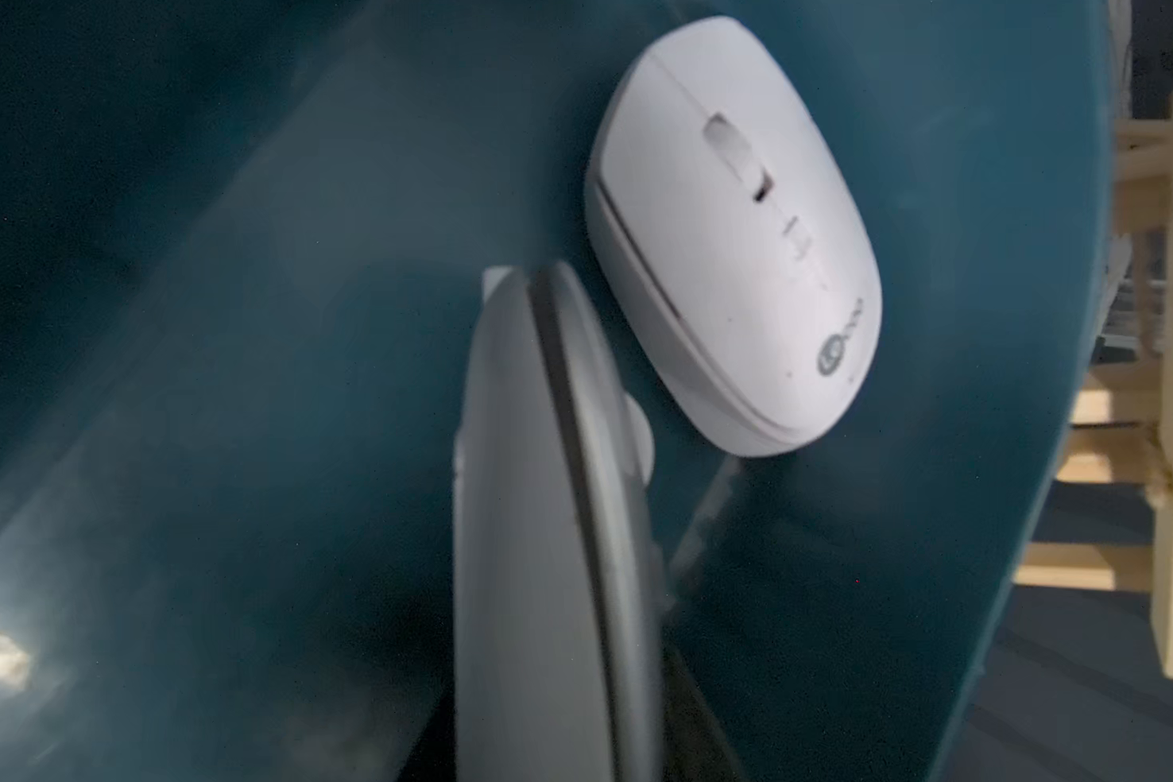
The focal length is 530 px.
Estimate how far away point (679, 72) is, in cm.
9.0
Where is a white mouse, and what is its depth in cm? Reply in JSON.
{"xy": [729, 238], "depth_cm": 9.6}
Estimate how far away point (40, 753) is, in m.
0.075
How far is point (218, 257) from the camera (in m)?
0.077
